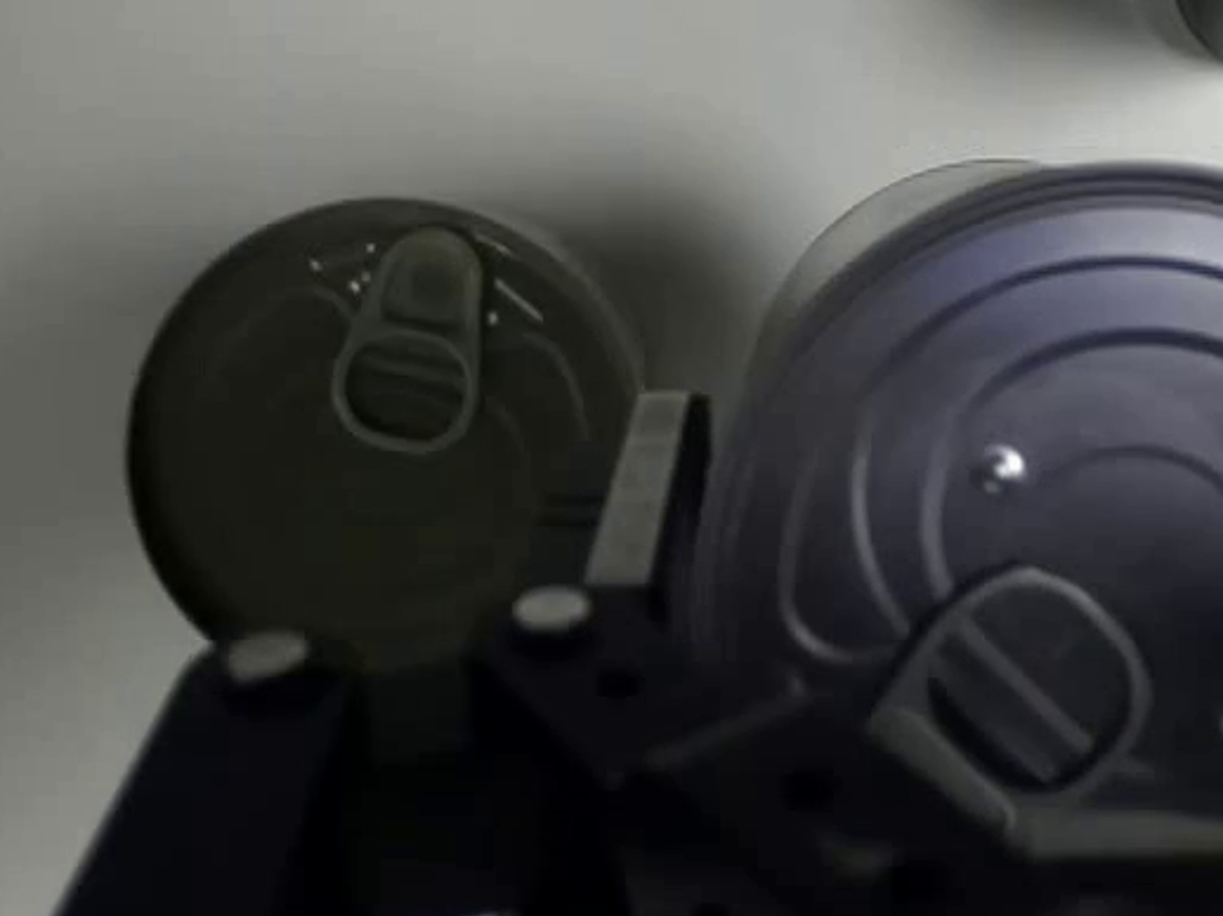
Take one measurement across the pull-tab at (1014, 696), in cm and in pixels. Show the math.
Physical size ~ 2.0 cm
Opposite edges: (933, 615), (1095, 777)
Size in pixels = sqrt((1095 - 933)**2 + (777 - 615)**2) = 229 px
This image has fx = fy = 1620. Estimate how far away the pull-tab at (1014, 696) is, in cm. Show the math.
Depth = focal length * physical size / size in pixels = 1620 * 2.0 / 229 = 14.1 cm
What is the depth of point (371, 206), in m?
0.233
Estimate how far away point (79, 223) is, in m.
0.334
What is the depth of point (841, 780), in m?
0.093
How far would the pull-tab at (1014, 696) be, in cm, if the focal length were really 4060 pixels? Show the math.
Depth = focal length * physical size / size in pixels = 4060 * 2.0 / 229 = 35.5 cm
